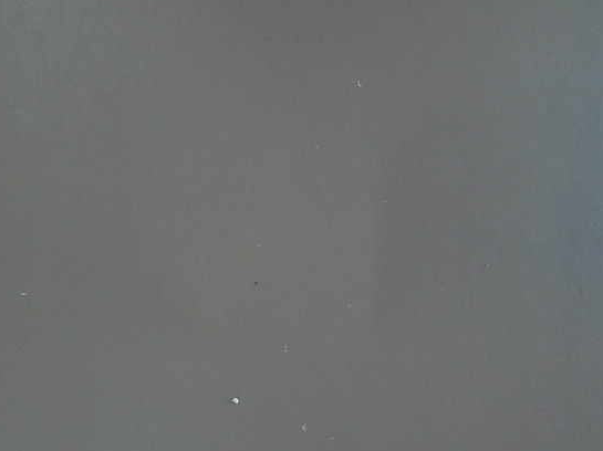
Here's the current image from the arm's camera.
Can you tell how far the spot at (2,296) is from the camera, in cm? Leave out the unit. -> 26.9
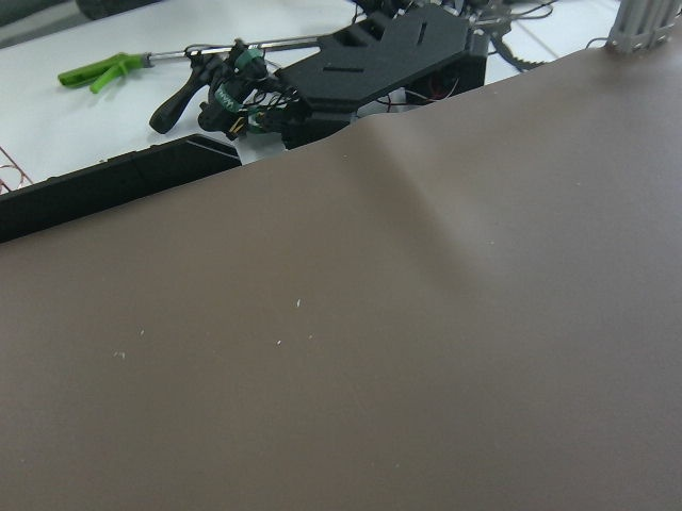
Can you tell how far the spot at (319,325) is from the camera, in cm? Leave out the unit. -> 44.0
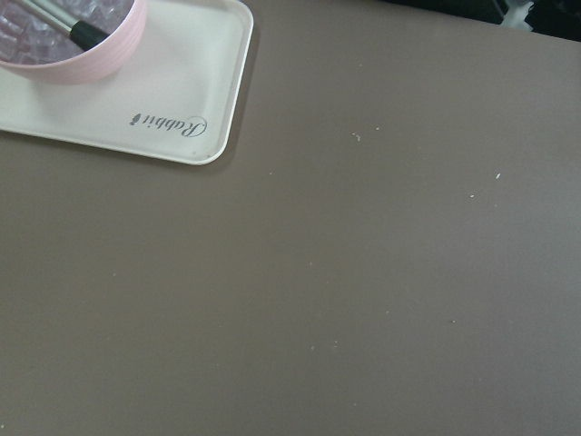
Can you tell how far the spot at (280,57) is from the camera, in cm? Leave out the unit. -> 51.2
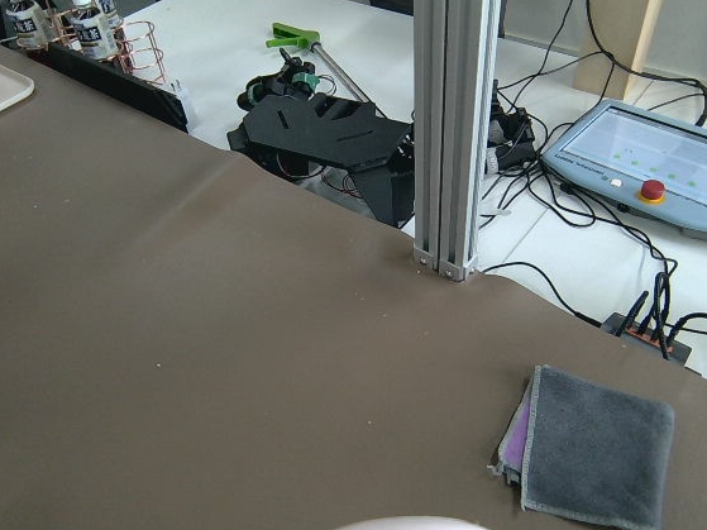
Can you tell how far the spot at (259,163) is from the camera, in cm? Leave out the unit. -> 87.1
